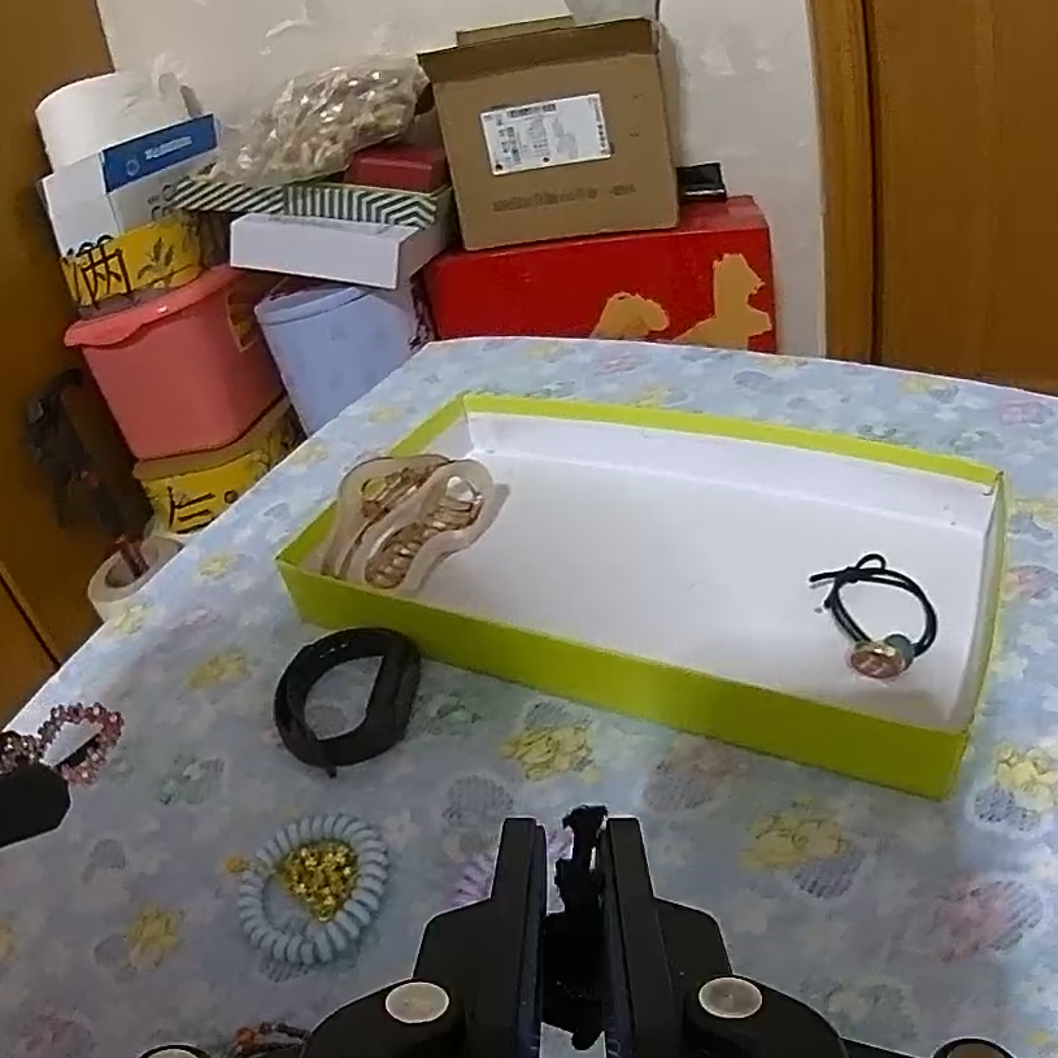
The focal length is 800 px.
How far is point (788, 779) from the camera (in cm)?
24.7
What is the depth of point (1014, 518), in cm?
32.1
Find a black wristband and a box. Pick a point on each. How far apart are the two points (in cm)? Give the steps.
Black wristband: at (383, 725), depth ≈ 27.6 cm
Box: at (556, 121), depth ≈ 71.8 cm
Gap in the image plane ≈ 58.6 cm
Depth gap = 71.8 − 27.6 = 44.2 cm
Distance = √(gap in the image plane² + depth gap²) = √(58.6² + 44.2²) = 73.4 cm
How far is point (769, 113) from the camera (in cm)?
80.4
